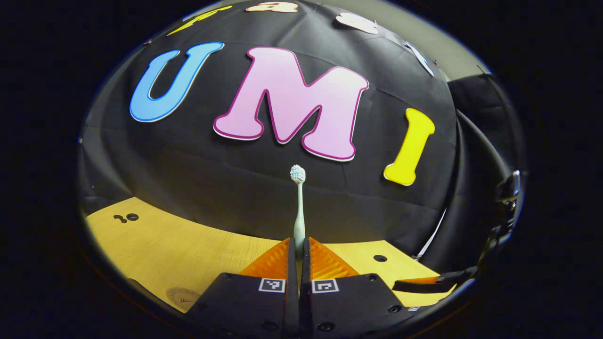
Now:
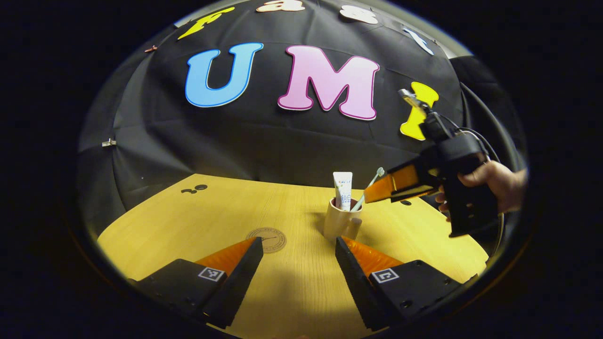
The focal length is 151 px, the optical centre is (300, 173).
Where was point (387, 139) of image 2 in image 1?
[365, 187]
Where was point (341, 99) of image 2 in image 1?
[307, 127]
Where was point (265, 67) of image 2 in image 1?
[218, 73]
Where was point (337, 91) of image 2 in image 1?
[303, 114]
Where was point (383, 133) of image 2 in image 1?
[361, 179]
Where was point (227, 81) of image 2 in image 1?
[166, 90]
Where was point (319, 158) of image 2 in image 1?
[268, 208]
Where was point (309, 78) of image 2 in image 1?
[265, 91]
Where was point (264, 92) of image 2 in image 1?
[205, 109]
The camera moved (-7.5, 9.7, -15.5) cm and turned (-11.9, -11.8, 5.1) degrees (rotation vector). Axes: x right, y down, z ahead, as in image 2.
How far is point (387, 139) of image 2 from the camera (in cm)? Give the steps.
In image 1: (365, 187)
Lens distortion: too large to triangulate
Depth by eye ~ 51.9 cm
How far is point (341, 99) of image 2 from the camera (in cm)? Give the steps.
In image 1: (307, 127)
Lens distortion: too large to triangulate
Depth by eye ~ 46.3 cm
